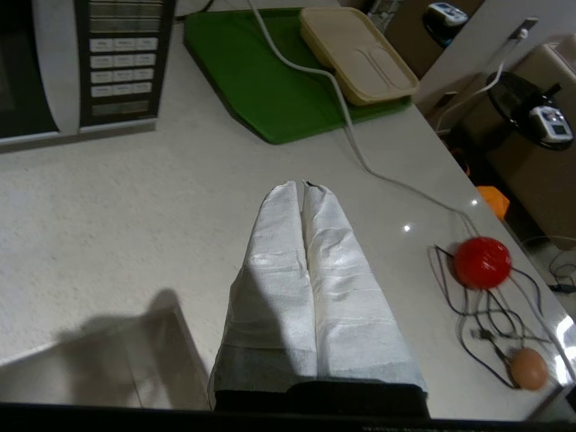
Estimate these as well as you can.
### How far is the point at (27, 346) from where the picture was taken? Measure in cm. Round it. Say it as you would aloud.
Thirty-four centimetres

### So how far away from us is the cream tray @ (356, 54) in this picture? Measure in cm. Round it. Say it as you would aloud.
Seventy-two centimetres

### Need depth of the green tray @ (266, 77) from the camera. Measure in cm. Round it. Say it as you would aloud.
Sixty-five centimetres

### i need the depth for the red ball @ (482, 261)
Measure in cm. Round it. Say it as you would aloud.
Fifty-six centimetres

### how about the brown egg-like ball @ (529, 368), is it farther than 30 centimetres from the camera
Yes

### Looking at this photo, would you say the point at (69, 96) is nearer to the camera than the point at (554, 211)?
Yes

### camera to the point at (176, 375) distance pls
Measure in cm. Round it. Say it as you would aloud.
Thirty-eight centimetres

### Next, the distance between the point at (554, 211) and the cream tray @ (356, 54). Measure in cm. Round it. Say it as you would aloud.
One hundred fifty-nine centimetres

